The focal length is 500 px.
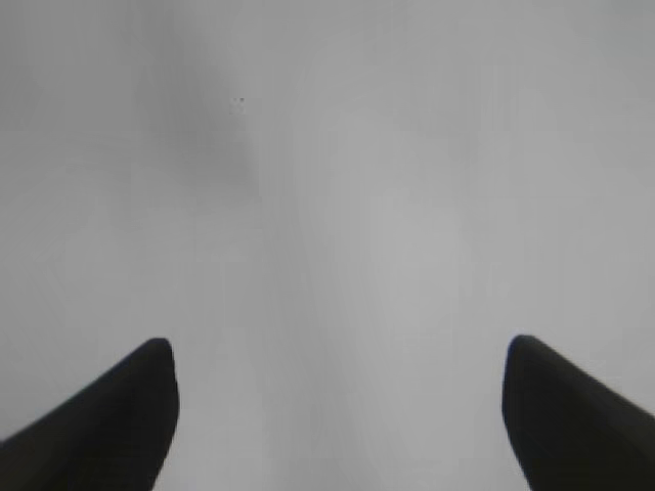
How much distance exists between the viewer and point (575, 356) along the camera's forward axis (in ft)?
0.826

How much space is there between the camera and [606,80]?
21.1 cm

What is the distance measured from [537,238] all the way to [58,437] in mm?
214

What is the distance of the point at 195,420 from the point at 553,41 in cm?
27.5

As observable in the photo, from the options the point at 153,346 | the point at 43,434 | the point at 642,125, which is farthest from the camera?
the point at 642,125

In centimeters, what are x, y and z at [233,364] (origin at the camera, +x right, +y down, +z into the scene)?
(-5.3, 7.7, 28.7)

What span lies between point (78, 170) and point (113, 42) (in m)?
0.069

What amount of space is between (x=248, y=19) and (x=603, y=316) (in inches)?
8.52

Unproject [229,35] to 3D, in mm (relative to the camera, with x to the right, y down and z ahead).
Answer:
(-44, -88, 230)

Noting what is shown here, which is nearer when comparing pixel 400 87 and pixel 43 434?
pixel 43 434

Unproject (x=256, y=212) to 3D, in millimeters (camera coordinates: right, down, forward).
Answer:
(-36, -8, 256)

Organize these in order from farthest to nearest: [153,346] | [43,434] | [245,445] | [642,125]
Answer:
[245,445] > [642,125] > [153,346] > [43,434]

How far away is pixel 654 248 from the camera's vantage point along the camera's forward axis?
22.9 cm

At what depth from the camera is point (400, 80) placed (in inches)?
8.83

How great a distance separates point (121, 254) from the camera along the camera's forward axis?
27.6 centimetres

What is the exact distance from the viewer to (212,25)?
23.0 centimetres

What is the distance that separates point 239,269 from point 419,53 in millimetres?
139

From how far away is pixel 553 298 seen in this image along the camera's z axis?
24.5 centimetres

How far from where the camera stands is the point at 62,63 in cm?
24.7

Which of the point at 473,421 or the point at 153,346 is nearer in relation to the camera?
the point at 153,346

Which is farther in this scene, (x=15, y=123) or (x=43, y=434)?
(x=15, y=123)

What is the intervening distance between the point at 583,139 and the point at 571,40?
0.137 feet

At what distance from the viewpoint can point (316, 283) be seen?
263 millimetres
